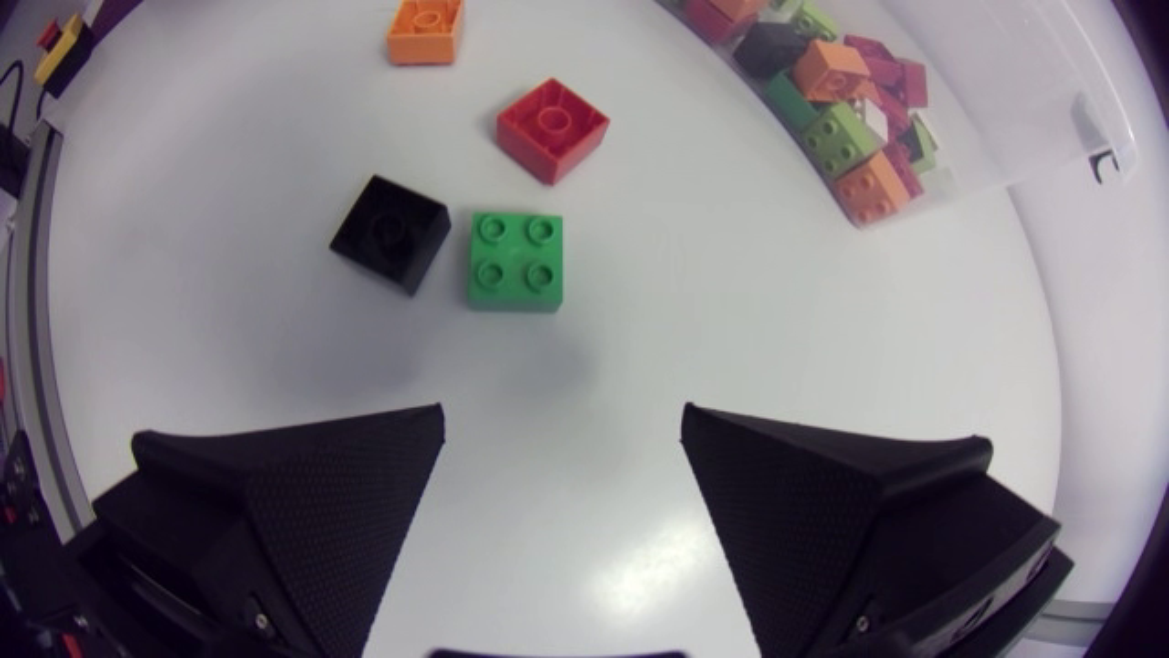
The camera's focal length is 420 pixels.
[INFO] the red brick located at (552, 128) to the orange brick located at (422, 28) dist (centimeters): 8.4
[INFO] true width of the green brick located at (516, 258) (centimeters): 3.1
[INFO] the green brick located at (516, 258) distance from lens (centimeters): 13.7
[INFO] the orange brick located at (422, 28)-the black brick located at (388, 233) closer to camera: black brick
